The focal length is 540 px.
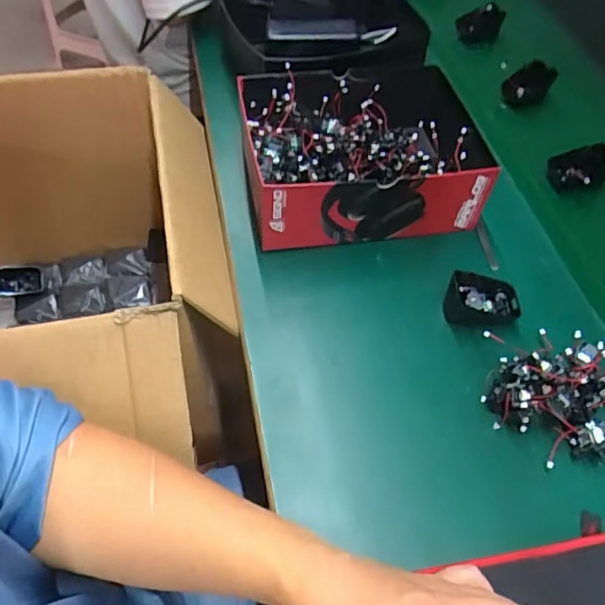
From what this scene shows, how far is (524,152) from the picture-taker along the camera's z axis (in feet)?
2.19

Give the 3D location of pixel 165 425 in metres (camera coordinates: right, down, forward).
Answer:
(-0.120, 0.108, 0.474)

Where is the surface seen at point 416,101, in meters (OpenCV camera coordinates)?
(0.138, -0.242, 0.649)

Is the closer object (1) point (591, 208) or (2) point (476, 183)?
(2) point (476, 183)

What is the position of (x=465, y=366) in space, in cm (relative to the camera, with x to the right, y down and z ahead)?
(15.2, 6.0, 50.2)

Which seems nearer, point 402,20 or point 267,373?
point 267,373

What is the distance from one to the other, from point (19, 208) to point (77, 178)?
105mm

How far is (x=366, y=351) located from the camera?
529mm

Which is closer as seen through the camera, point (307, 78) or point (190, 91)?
point (307, 78)

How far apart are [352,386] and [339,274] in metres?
0.13

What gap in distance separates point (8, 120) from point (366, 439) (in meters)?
0.56

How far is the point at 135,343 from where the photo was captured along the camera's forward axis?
1.516 ft

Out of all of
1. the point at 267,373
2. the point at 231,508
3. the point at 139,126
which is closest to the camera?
the point at 231,508

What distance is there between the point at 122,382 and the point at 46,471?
0.11 m

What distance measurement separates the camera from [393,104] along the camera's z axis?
25.40 inches

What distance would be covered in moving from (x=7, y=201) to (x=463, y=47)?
0.71m

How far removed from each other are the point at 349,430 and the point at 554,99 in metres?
0.53

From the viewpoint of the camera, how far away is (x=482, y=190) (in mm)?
540

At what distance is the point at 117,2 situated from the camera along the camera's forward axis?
29.09 inches

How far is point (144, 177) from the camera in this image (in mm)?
743

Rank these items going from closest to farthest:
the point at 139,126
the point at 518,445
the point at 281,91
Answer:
the point at 518,445
the point at 281,91
the point at 139,126

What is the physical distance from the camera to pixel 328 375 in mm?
517

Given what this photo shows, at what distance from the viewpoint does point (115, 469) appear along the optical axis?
1.207 feet
